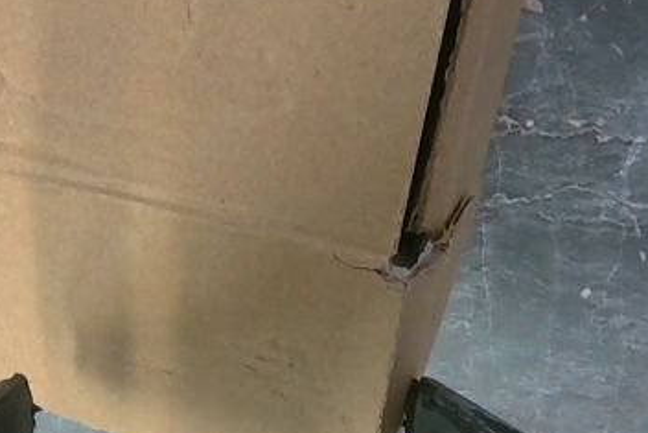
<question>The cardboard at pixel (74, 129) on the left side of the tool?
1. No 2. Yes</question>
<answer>2</answer>
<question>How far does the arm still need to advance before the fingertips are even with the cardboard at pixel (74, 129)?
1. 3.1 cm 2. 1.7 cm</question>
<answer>1</answer>
